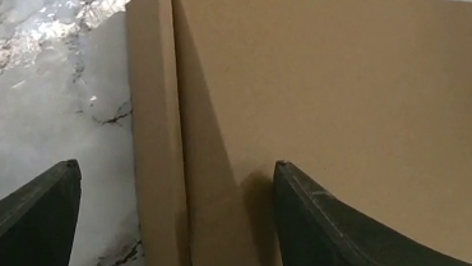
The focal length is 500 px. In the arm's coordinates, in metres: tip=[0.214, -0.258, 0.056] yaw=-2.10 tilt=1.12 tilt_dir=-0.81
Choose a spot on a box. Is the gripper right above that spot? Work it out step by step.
Box: at (364, 88)
Where the gripper would land: (120, 179)
Gap right in the picture: about 0.081 m
Gap up in the picture: about 0.034 m
Picture right, in the arm's axes = (cos(yaw), sin(yaw)) = (cos(-2.10), sin(-2.10)) = (-0.505, -0.863)
Picture up, in the arm's axes = (-sin(yaw), cos(yaw)) = (0.863, -0.505)
Move = gap right * picture right + gap up * picture up = 0.081 * (-0.505, -0.863) + 0.034 * (0.863, -0.505) = (-0.012, -0.087) m
Target = tip + move = (0.214, -0.258) + (-0.012, -0.087) = (0.202, -0.345) m
Distance to move = sqrt((-0.012)^2 + (-0.087)^2) = 0.088 m
Lined up (within 0.02 m)? 0.088 >= 0.02, so no
